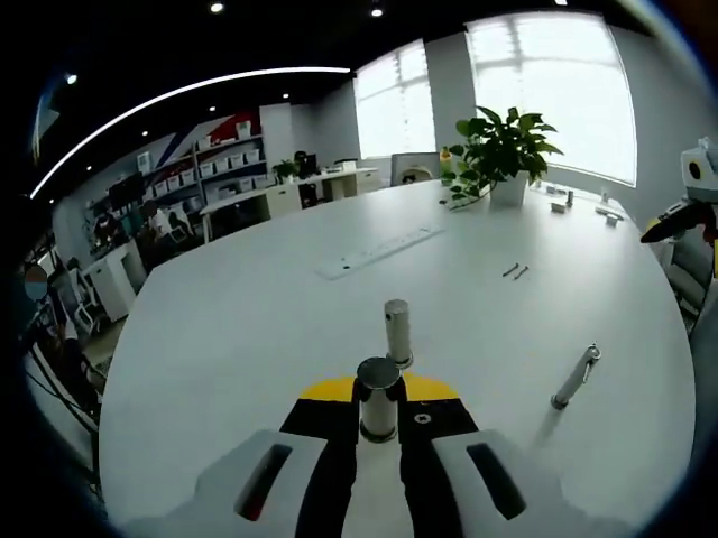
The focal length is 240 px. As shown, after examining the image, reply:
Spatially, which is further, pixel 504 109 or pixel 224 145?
pixel 224 145

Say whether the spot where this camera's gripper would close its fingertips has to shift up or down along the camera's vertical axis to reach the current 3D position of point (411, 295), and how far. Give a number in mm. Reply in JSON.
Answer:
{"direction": "up", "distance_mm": 30}

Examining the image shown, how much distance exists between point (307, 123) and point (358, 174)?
3086 millimetres

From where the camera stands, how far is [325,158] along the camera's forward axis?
4857mm

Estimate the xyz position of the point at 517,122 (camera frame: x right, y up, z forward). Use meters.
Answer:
(0.488, 0.514, 0.579)

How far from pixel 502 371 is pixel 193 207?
5138mm

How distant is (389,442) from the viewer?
0.141 meters

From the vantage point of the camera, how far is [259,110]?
3832 mm

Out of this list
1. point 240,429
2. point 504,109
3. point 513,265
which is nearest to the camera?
point 240,429

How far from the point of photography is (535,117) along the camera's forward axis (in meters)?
0.515

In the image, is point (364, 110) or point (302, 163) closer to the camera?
point (302, 163)

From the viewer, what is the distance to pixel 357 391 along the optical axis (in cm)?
9.7

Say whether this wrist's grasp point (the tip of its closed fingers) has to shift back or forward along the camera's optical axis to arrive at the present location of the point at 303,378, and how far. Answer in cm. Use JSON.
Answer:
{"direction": "forward", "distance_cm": 8.7}

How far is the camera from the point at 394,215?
2.179 ft

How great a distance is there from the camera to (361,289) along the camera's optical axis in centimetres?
33.2

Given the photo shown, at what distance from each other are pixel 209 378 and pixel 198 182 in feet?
16.132

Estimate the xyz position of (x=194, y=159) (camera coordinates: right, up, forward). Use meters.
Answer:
(-3.506, 2.214, 3.227)

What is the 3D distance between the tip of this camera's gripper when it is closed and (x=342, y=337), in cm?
13.9

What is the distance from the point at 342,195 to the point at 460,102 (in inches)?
83.49

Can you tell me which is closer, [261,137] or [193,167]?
[193,167]

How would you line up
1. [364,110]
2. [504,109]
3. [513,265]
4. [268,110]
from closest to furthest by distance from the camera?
[513,265] < [504,109] < [364,110] < [268,110]

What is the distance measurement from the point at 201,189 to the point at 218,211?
1.104 m

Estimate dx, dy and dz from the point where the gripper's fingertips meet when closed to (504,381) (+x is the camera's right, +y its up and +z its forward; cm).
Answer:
(11.1, -3.7, 5.5)

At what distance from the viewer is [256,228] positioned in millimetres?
757

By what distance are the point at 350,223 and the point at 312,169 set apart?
3152 mm

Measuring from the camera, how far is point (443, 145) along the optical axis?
2.525 m

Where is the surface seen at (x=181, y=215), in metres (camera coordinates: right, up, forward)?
(-3.327, 0.990, 2.984)
